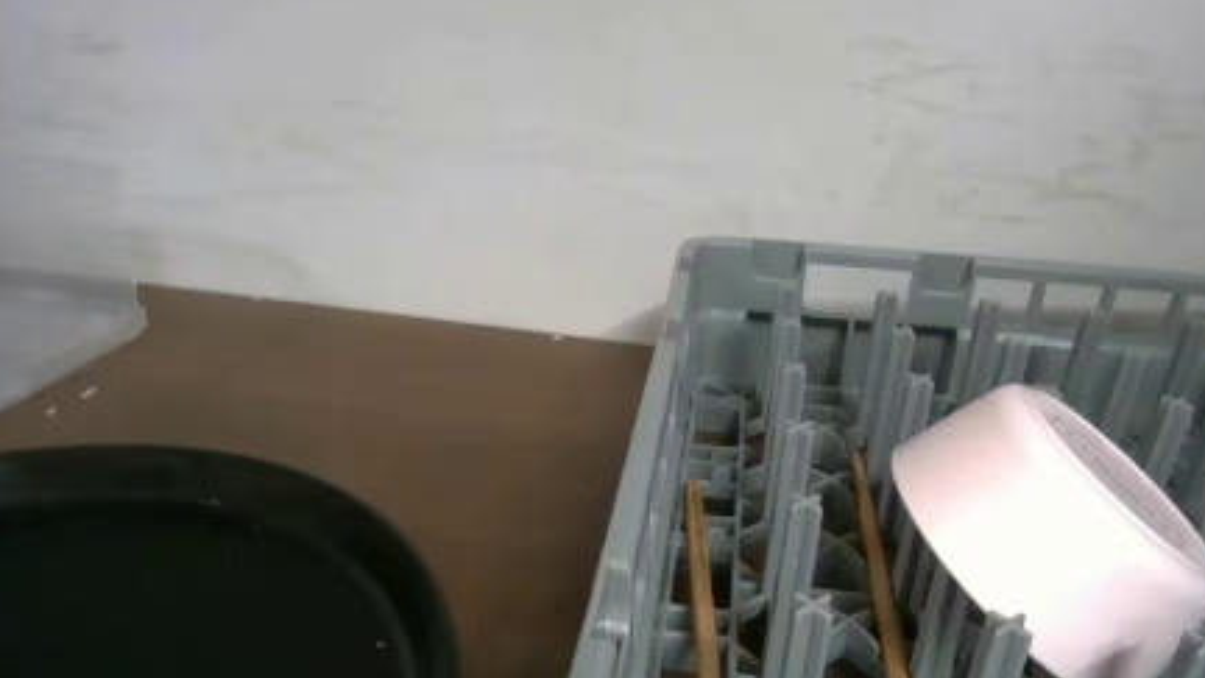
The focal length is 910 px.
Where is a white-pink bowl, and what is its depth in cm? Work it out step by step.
Pixel: (1061, 534)
Endpoints: (944, 422), (1173, 651)
Size in pixels = √((1173 − 944)² + (651 − 422)²) = 324 px
Actual size ≈ 10.1 cm
Depth = focal length × actual size ÷ size in pixels = 910 × 10.1 ÷ 324 = 28.4 cm
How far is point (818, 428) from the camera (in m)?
0.500
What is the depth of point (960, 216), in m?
0.568
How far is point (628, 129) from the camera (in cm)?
58.7
